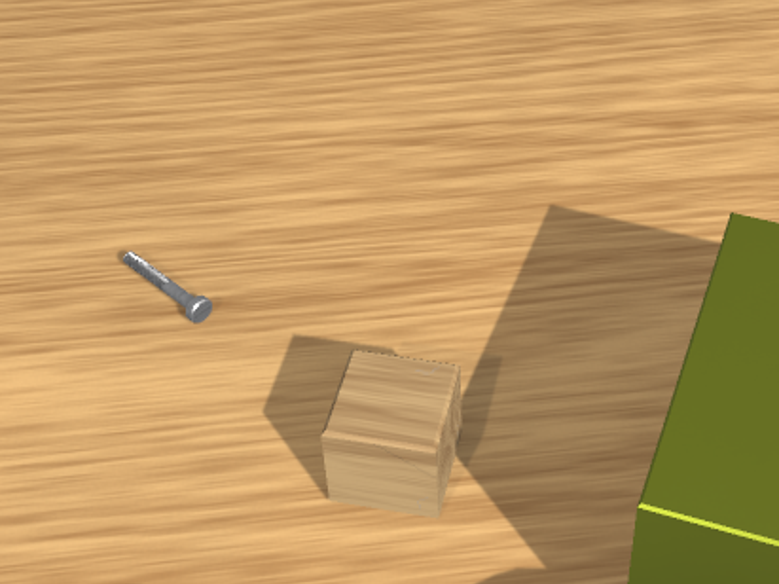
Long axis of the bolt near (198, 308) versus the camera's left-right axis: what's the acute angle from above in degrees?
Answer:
45 deg
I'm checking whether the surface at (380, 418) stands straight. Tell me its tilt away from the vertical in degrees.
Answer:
90 deg
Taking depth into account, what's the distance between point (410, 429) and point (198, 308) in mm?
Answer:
66 millimeters
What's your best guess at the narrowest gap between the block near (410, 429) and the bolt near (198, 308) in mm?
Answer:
42 millimeters
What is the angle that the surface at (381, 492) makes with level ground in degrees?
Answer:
90 deg
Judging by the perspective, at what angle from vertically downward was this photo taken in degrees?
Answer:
44 deg
